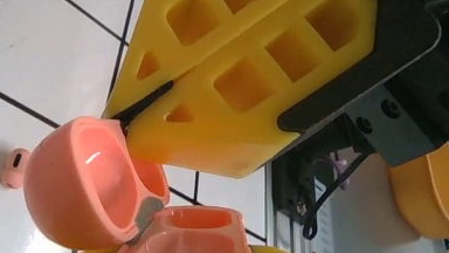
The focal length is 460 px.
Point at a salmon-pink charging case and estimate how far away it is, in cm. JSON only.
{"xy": [85, 189], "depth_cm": 6.6}
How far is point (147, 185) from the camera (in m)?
0.100
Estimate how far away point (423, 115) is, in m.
0.135
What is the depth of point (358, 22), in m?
0.098
